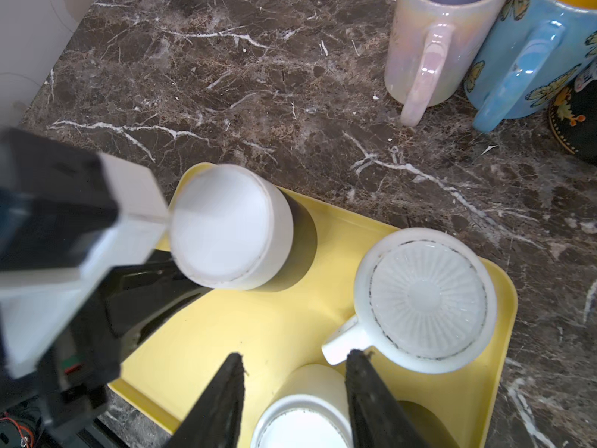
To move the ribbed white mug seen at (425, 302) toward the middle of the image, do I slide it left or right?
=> Left
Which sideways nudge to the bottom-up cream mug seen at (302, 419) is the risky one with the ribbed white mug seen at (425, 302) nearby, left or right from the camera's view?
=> Right
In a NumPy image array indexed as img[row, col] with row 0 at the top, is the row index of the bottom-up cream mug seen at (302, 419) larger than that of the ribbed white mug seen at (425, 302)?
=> Yes
